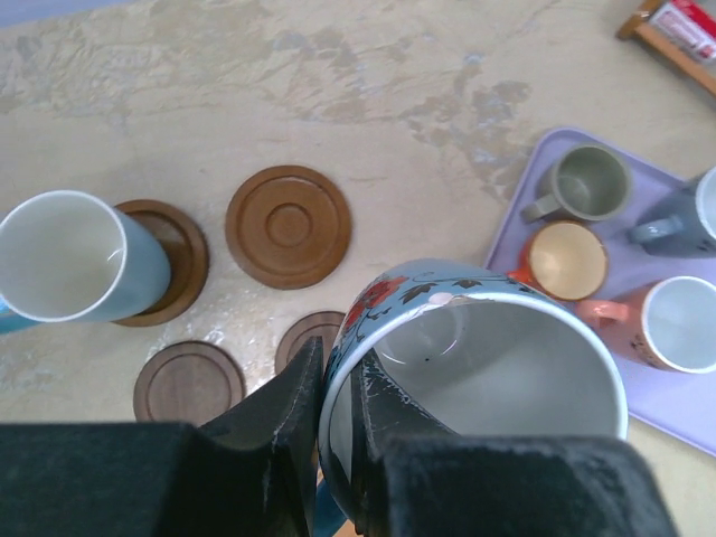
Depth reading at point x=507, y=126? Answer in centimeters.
41.4 cm
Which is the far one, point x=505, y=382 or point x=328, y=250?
point x=328, y=250
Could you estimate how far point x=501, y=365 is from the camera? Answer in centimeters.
17.6 cm
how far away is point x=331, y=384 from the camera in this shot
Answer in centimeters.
10.9 cm
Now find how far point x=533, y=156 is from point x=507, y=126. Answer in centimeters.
4.1 cm
